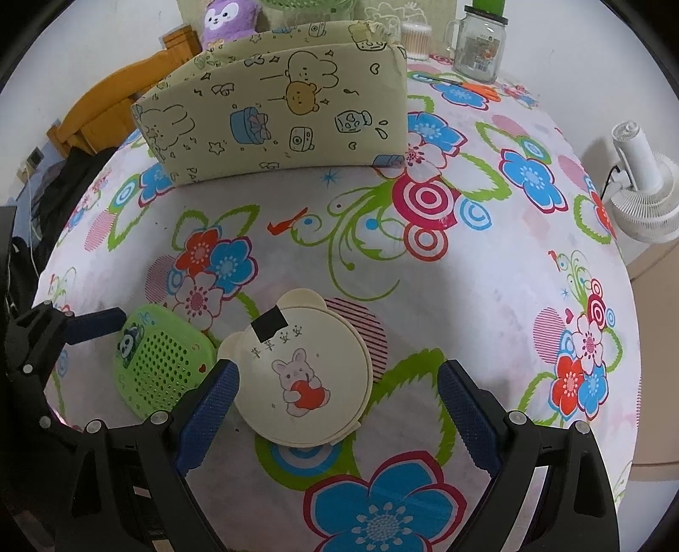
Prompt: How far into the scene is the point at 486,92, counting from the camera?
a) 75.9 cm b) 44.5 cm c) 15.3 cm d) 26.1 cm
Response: d) 26.1 cm

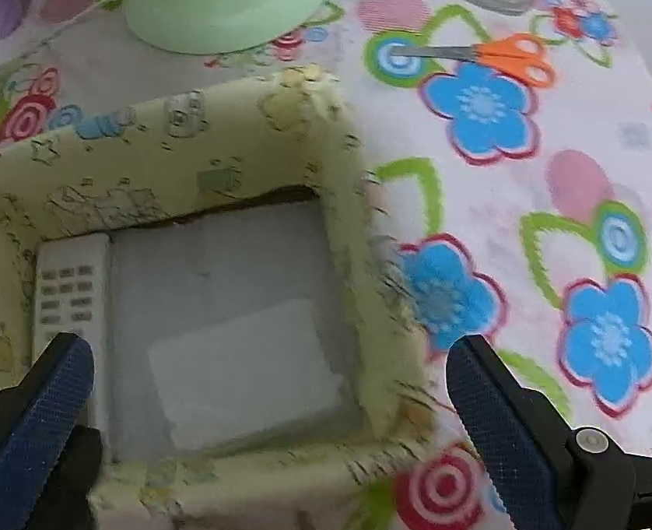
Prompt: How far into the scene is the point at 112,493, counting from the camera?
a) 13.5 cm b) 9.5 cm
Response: a) 13.5 cm

